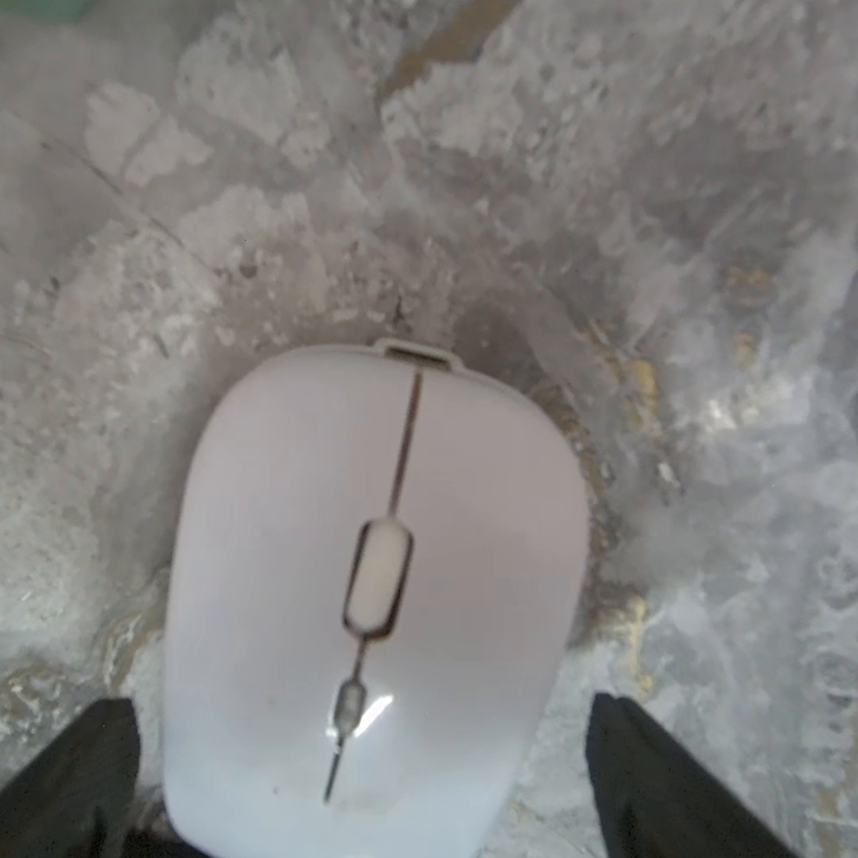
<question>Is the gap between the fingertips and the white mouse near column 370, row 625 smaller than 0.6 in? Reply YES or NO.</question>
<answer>NO.</answer>
